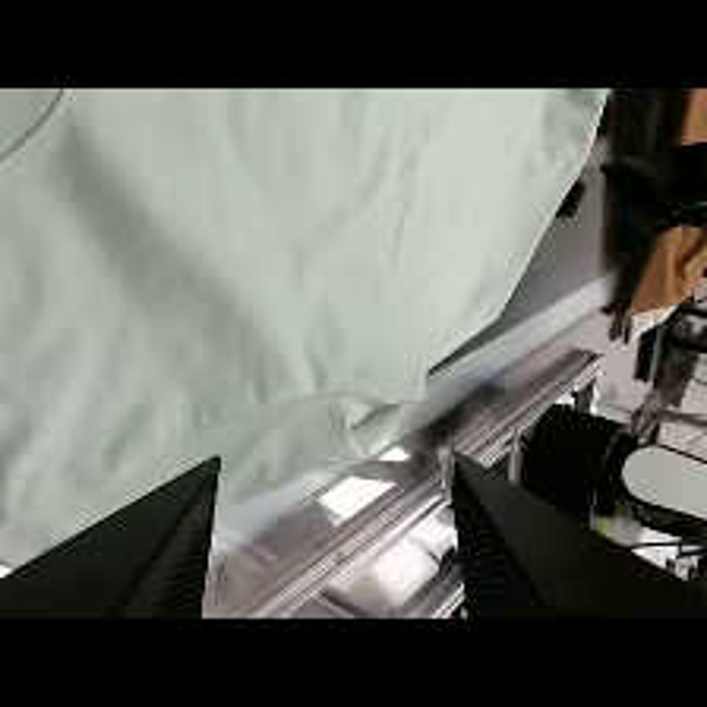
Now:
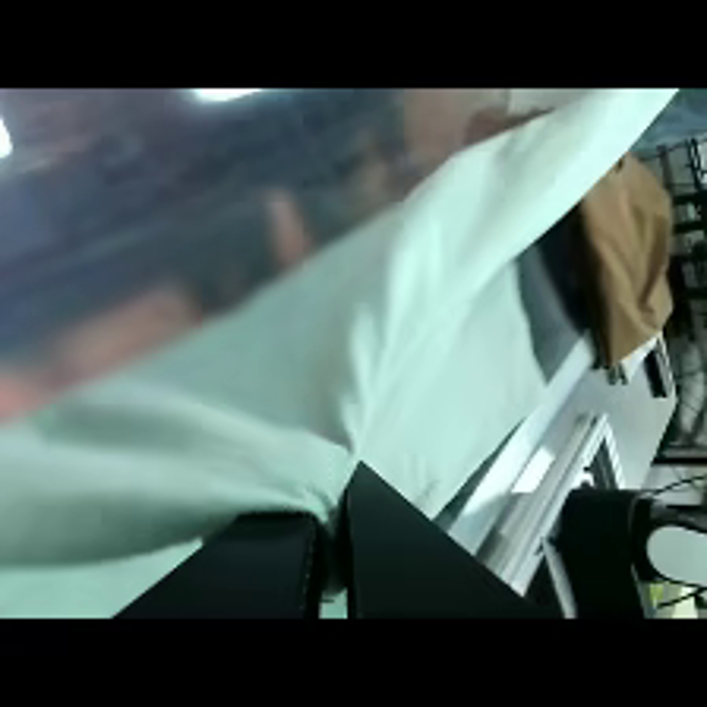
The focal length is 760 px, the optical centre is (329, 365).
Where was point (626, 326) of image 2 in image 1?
[657, 282]
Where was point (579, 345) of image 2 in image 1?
[608, 276]
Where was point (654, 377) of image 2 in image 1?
[644, 360]
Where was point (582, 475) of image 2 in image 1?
[567, 396]
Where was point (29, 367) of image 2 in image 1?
out of view
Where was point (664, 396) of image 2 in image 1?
[644, 380]
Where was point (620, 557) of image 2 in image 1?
[585, 480]
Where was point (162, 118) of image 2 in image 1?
out of view
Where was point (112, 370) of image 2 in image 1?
out of view
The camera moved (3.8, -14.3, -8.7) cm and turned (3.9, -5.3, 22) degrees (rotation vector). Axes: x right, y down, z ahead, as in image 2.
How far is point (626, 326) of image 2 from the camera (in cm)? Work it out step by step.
Same point in image 1: (657, 282)
Lens distortion: small
Without the rotation = (657, 282) rotated by (-3.9, 5.3, -22) degrees = (690, 196)
Parallax in y = 196 - 326 = -130 px
Pixels from centre = 196 - 365 = -169 px
Depth = (focal length * move down - pixels from centre * move ahead) / parallax = (760 * (-14.3) - (-169) * (-8.7)) / (-130) = (-10868 - 1470.3) / (-130) = -12338.3 / (-130) = 94.9 cm
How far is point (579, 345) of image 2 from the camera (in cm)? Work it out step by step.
Same point in image 1: (608, 276)
Lens distortion: small
Without the rotation = (608, 276) rotated by (-3.9, 5.3, -22) degrees = (640, 211)
Parallax in y = 211 - 345 = -134 px
Pixels from centre = 211 - 365 = -154 px
Depth = (focal length * move down - pixels from centre * move ahead) / parallax = (760 * (-14.3) - (-154) * (-8.7)) / (-134) = (-10868 - 1339.8) / (-134) = -12207.8 / (-134) = 91.1 cm
